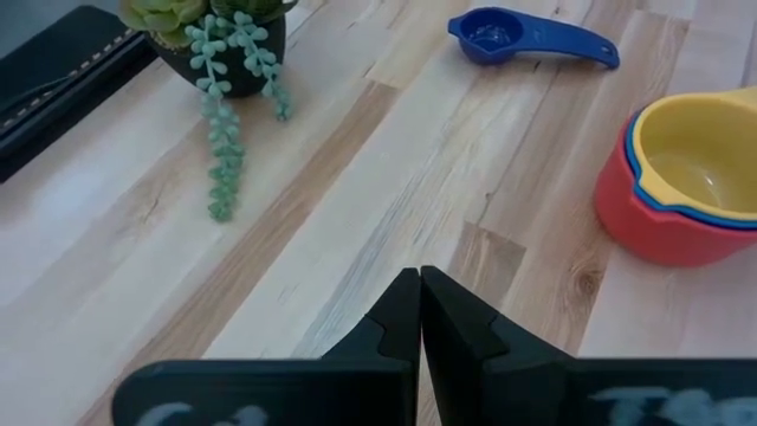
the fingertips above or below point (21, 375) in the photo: above
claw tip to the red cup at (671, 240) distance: 15 centimeters
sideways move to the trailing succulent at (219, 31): 12 centimeters to the left
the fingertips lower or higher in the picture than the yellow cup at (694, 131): lower
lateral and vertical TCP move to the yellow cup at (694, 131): 17 centimeters to the right / 3 centimeters up
